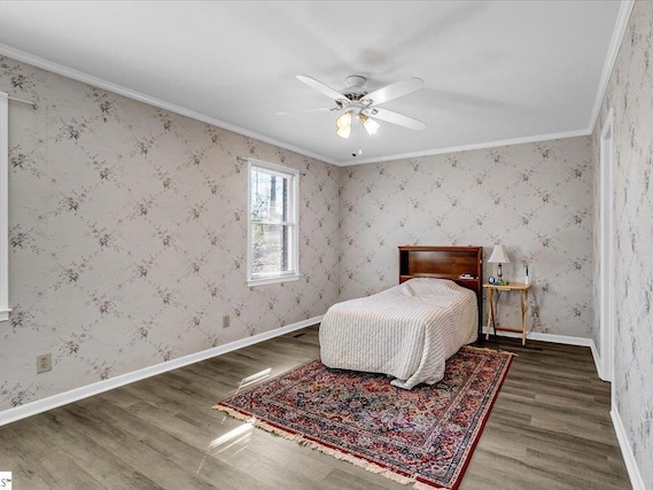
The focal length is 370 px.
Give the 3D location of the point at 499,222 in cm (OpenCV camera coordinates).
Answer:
(222, -29, 474)

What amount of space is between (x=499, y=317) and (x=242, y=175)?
3669 millimetres

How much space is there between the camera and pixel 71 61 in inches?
103

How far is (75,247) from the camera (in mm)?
2805

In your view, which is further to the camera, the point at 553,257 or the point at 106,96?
the point at 553,257

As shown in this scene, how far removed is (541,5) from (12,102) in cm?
334

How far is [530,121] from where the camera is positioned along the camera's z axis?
12.8ft

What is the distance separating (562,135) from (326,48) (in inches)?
133

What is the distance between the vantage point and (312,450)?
7.07 feet

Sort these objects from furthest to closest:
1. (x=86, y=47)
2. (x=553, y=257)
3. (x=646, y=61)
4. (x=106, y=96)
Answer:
(x=553, y=257) > (x=106, y=96) > (x=86, y=47) > (x=646, y=61)

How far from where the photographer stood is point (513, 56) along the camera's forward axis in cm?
253

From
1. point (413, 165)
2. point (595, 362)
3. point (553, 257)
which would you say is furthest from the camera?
point (413, 165)

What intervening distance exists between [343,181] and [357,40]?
3.69 metres

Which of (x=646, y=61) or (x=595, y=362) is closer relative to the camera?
(x=646, y=61)

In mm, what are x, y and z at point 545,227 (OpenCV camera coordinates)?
(2649, -208, 4475)

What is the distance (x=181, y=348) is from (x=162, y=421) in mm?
1199

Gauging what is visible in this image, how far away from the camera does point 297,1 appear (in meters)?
1.95

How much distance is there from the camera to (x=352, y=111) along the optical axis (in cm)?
294

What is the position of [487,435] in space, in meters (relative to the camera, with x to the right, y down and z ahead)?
(1.01, 1.19, 2.32)

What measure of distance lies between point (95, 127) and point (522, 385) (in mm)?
4110

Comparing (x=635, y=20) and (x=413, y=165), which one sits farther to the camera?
(x=413, y=165)

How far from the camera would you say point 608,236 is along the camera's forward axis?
3.12m

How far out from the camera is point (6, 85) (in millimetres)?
2457
